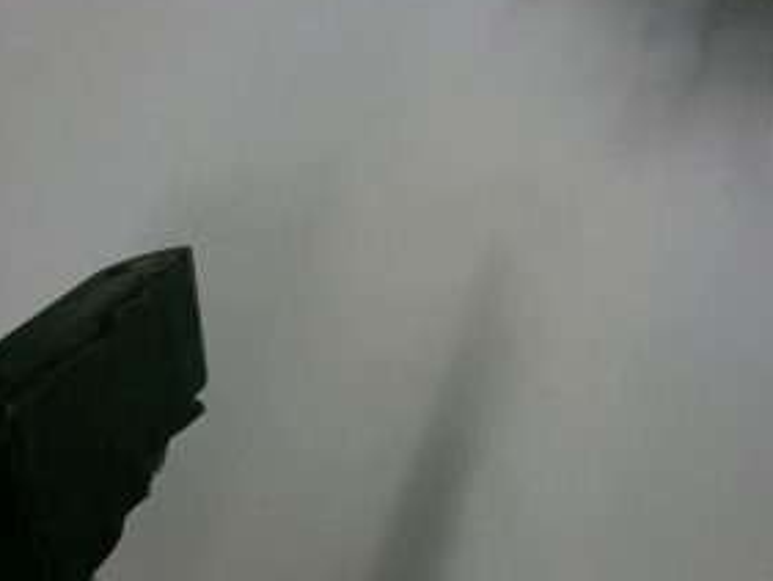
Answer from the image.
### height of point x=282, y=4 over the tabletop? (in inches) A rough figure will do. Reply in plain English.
Its height is 0in.

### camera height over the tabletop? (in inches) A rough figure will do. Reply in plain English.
The camera is at 8in.

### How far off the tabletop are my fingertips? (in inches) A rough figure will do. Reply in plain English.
The drop is 4in.

